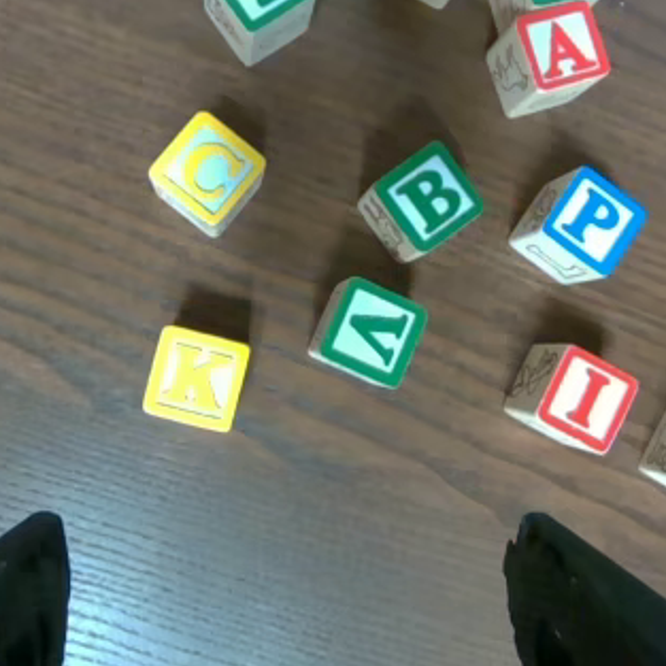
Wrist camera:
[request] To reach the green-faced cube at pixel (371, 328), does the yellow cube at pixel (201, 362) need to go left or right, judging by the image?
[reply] Right.
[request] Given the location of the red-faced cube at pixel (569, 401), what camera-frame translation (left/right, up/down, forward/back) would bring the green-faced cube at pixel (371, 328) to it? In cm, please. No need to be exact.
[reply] 7 cm right; 3 cm down; 0 cm forward.
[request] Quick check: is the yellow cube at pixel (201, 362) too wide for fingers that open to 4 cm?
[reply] No.
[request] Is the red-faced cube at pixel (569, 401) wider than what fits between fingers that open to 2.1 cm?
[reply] Yes.
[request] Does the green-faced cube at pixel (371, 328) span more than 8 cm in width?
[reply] No.
